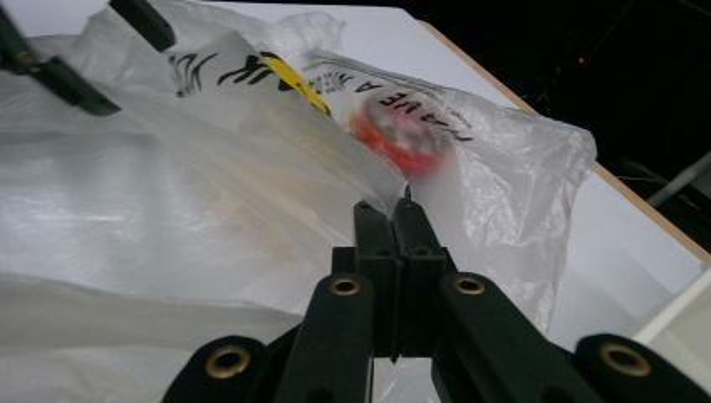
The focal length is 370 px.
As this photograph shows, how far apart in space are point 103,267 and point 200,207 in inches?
2.41

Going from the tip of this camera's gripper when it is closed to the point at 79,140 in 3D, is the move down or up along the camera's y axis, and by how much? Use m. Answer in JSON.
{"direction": "up", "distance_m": 0.047}

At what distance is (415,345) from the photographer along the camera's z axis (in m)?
0.080

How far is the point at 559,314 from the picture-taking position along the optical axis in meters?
0.255

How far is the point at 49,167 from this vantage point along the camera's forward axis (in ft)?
0.737

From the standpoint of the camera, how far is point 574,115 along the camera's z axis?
174.2 centimetres

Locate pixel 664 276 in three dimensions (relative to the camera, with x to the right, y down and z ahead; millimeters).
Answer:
(268, 65, 312)

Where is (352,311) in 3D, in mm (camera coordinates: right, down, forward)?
(0, 19, 63)

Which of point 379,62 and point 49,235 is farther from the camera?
point 379,62

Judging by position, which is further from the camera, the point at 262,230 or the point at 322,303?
the point at 262,230

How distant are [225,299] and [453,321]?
16.9 cm

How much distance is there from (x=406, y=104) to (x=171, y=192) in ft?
0.523

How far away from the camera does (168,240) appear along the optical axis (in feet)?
0.706

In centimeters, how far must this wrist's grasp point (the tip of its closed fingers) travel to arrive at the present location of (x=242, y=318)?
12.5

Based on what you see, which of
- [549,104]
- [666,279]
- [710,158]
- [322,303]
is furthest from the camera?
[549,104]

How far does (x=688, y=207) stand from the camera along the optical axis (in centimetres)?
148.7

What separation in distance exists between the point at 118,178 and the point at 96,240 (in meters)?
0.046

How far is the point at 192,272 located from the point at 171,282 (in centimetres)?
1.1

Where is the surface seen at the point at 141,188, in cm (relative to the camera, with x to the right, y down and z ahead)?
(-13.6, -0.8, 23.1)

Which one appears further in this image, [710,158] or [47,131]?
[710,158]

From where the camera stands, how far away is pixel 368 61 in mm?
429

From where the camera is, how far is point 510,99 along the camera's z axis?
1.556 feet

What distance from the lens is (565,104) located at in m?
1.800

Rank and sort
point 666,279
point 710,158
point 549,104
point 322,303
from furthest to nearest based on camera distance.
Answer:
point 549,104 → point 710,158 → point 666,279 → point 322,303

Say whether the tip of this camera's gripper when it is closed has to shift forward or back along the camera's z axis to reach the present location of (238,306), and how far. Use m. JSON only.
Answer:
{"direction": "forward", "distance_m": 0.090}

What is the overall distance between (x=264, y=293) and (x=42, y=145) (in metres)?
0.174

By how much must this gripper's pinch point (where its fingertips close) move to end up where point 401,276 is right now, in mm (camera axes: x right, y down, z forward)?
(1, 10, -33)
